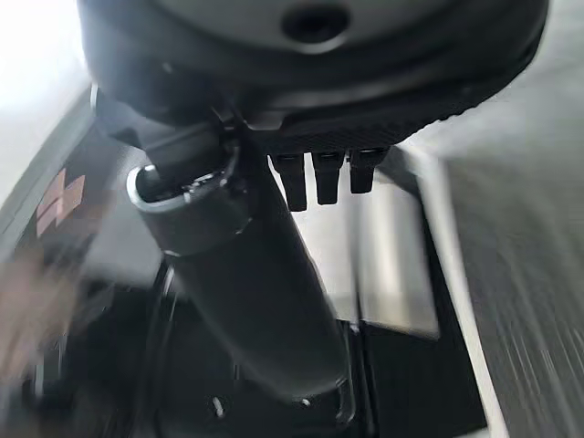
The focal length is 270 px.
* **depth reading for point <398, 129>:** 71 millimetres.
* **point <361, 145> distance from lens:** 81 millimetres.
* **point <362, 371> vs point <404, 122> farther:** Point <362, 371>.
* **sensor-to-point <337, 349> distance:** 103 millimetres.
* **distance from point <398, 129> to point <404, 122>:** 5 millimetres.
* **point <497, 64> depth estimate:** 50 millimetres.
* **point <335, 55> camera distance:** 47 millimetres.
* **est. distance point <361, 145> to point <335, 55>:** 37 millimetres.
